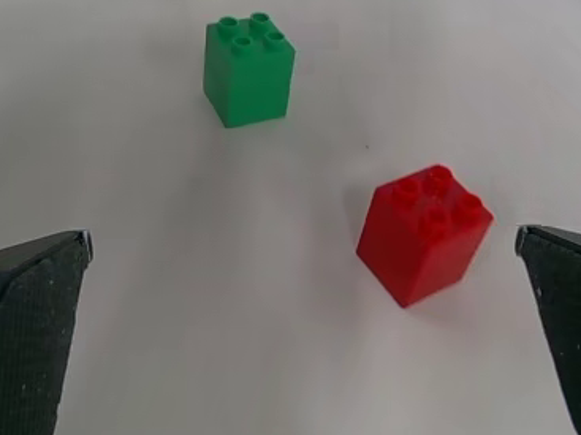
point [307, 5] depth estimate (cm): 38
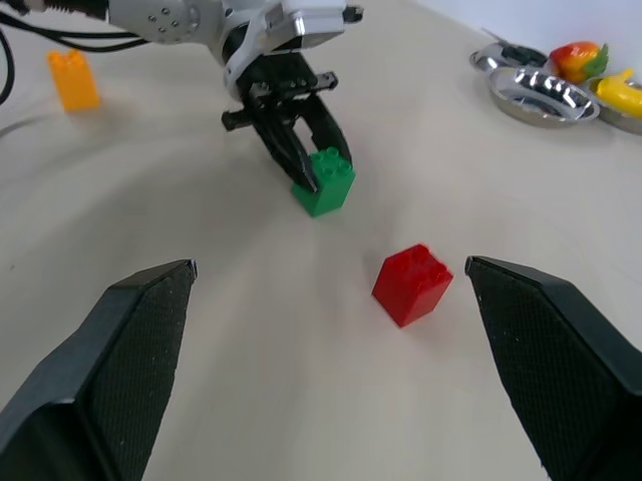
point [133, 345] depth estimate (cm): 7
